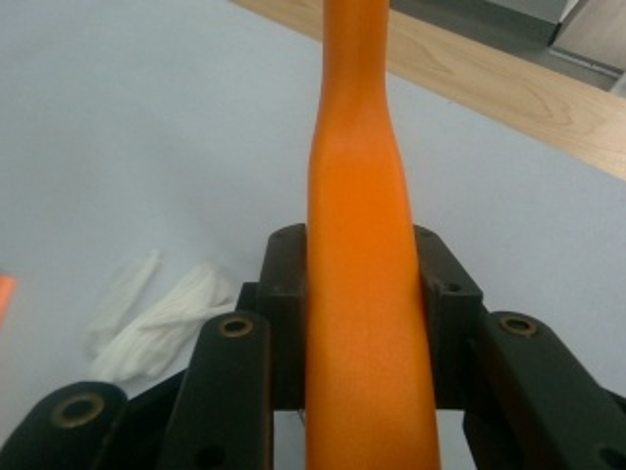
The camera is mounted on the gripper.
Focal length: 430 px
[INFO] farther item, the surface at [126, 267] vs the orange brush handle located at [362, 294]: the surface at [126, 267]
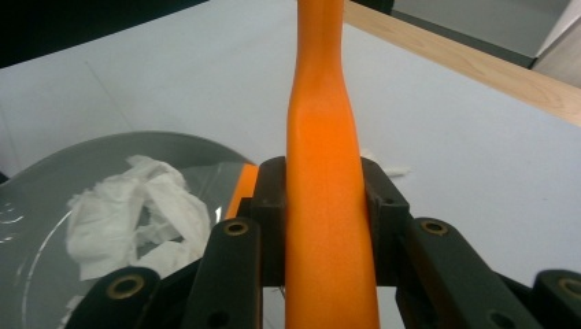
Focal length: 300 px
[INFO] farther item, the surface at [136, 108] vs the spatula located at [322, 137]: the surface at [136, 108]
